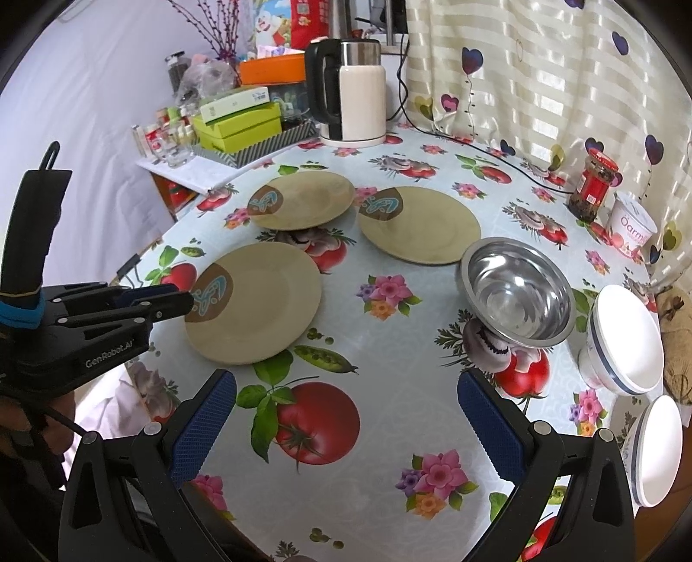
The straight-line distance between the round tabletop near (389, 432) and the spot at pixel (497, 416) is 12.7 centimeters.
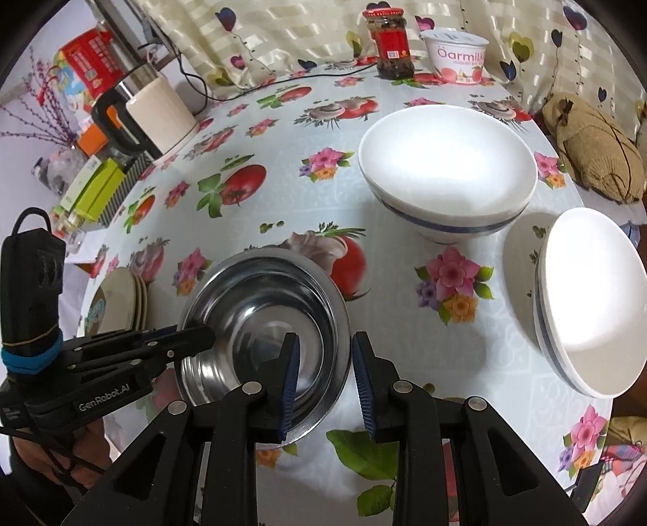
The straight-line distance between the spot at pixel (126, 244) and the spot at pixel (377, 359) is 44.0 centimeters.
